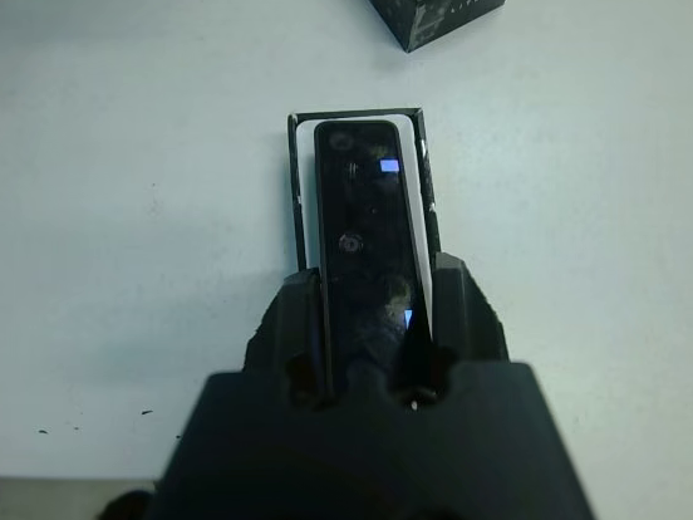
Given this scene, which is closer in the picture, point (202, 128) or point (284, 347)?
point (284, 347)

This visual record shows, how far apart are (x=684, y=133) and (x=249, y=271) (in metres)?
0.20

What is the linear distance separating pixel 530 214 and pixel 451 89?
0.06 metres

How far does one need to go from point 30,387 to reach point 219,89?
0.438 ft

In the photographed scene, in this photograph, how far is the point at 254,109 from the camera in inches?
6.36

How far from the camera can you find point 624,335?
0.14 metres

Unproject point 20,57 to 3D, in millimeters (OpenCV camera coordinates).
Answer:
(-135, -84, 166)

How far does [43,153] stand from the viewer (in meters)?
0.16

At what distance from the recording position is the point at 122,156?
0.16 meters

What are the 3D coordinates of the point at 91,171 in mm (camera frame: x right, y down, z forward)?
(-99, -34, 156)

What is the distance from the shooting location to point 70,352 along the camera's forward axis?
0.464ft

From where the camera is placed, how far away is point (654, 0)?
0.17m

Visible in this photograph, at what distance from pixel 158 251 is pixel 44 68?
93 millimetres

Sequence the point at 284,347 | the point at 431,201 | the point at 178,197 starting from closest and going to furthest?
the point at 284,347 < the point at 431,201 < the point at 178,197

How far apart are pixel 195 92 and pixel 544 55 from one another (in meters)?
0.15

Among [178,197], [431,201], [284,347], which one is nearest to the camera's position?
[284,347]

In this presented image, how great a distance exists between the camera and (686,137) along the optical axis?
160 mm

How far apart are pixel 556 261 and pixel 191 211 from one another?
0.488ft

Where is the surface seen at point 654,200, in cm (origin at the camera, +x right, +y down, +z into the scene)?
(13.5, -2.6, 15.4)

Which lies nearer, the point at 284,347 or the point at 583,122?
the point at 284,347

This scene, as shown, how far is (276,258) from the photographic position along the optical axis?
14.9cm

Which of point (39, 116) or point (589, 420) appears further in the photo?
point (39, 116)

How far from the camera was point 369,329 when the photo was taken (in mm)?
102
